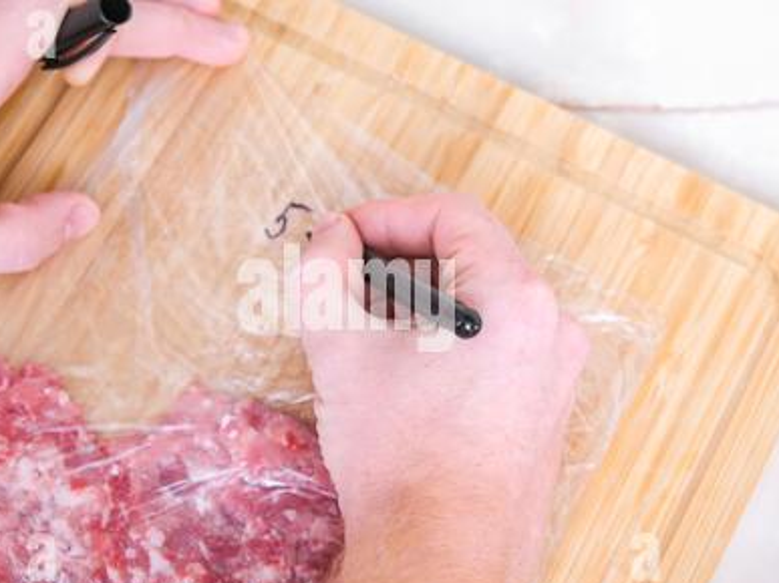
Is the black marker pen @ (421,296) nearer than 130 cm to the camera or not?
Yep.
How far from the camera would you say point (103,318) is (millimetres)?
From where the picture was taken, point (103,318) is about 632 mm away.
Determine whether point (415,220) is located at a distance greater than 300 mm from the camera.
Yep.
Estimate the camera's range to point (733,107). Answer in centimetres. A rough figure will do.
In camera coordinates, point (733,107) has a depth of 68 cm.
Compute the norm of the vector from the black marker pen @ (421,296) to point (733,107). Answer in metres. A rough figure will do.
The black marker pen @ (421,296) and point (733,107) are 0.19 m apart.
